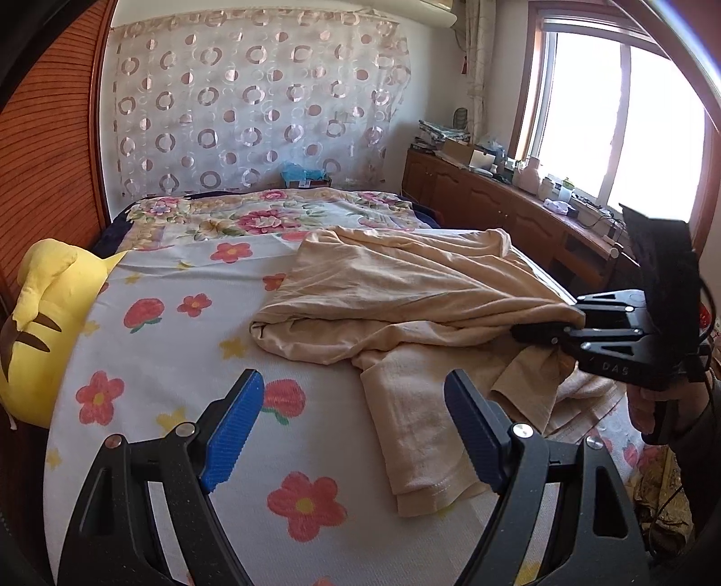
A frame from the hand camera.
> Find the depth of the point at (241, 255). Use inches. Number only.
12.5
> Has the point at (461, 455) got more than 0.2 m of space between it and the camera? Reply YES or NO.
NO.
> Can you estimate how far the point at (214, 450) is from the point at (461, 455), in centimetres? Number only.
14.0
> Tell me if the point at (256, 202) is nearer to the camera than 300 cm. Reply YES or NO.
YES.
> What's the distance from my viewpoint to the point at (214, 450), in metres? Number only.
0.063
